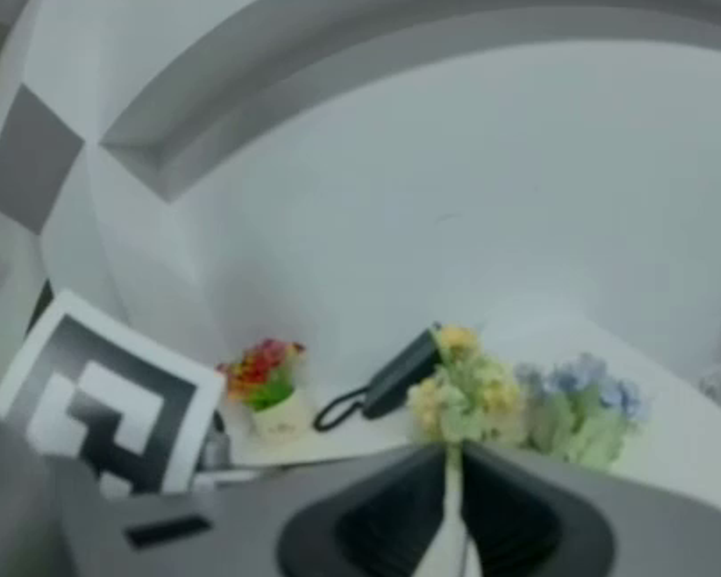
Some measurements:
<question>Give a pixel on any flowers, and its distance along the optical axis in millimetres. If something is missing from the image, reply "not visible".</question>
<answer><513, 398>, 245 mm</answer>
